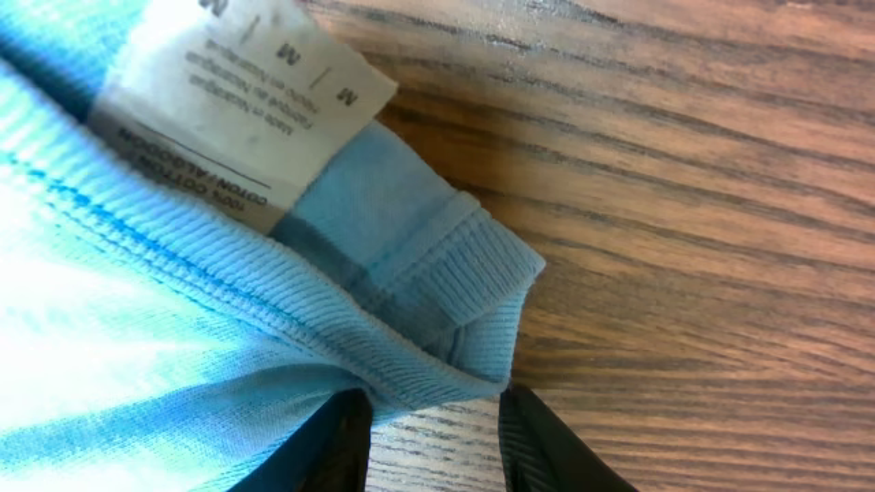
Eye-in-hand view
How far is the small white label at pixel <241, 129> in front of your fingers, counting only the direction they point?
0.4 inches.
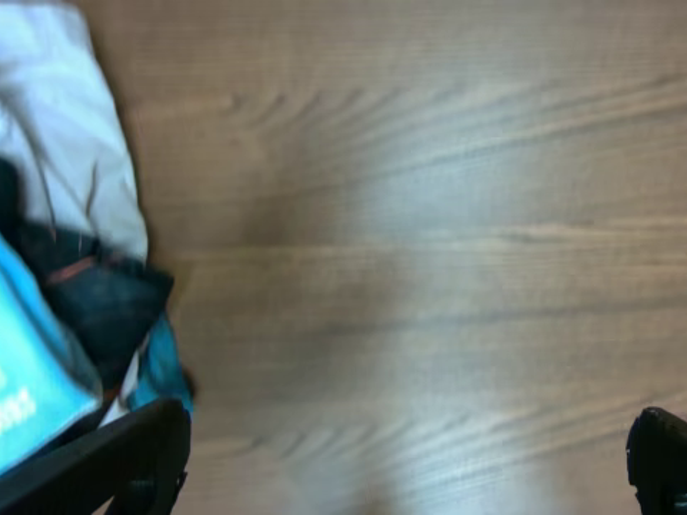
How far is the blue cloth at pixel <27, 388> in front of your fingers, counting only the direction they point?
4.3 inches.
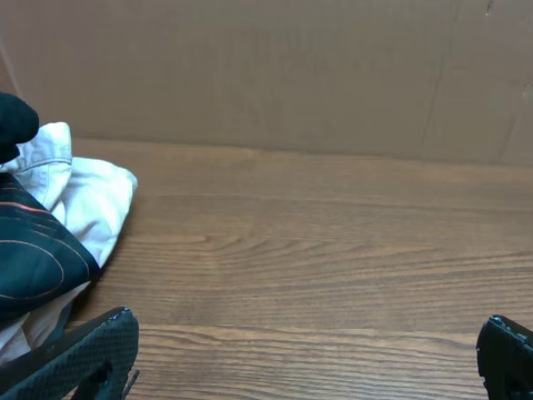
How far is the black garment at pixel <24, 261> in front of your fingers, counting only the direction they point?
3.9 inches.
